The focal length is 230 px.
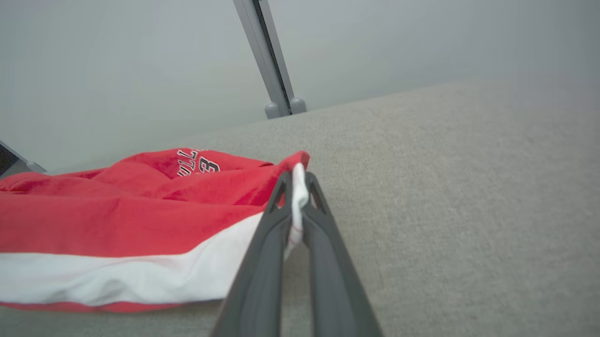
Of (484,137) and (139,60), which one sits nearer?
(484,137)

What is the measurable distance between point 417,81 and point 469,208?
1.540ft

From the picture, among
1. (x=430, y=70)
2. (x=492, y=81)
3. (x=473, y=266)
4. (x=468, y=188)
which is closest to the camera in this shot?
(x=473, y=266)

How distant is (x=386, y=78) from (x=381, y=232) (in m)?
0.48

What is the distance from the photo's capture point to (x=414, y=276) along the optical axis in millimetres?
139

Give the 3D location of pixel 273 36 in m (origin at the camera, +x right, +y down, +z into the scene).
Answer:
(-0.056, -0.276, 0.487)

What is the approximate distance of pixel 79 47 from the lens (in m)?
0.51

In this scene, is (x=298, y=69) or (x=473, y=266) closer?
(x=473, y=266)

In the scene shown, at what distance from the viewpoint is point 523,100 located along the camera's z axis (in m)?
0.23

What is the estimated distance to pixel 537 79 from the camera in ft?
0.82

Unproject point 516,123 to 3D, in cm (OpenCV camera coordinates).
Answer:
(20.5, -3.9, 20.8)

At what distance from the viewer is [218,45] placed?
50.3 cm

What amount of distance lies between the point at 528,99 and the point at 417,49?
0.32 meters

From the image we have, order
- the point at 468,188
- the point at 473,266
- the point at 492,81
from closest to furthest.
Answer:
the point at 473,266
the point at 468,188
the point at 492,81

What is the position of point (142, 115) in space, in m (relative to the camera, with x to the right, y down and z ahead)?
(-0.442, -0.141, 0.638)

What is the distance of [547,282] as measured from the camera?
0.12 m

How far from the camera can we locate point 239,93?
580 millimetres

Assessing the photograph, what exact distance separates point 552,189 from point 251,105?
1.874 feet

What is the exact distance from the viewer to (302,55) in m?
0.51

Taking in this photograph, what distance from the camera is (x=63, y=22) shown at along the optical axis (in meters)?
0.47

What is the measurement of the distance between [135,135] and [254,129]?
57.5cm

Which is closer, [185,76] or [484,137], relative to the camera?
[484,137]

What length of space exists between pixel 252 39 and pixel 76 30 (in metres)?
0.40
